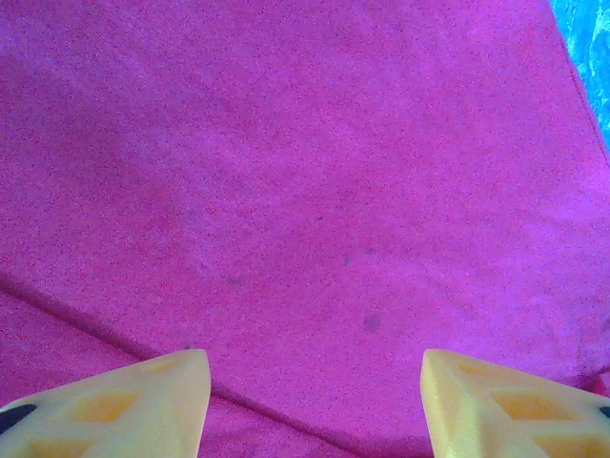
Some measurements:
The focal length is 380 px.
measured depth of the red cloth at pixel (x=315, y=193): 151 millimeters
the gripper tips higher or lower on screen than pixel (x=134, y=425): higher
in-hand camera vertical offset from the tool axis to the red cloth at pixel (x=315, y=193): up by 20 millimeters
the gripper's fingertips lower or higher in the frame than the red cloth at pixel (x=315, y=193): lower
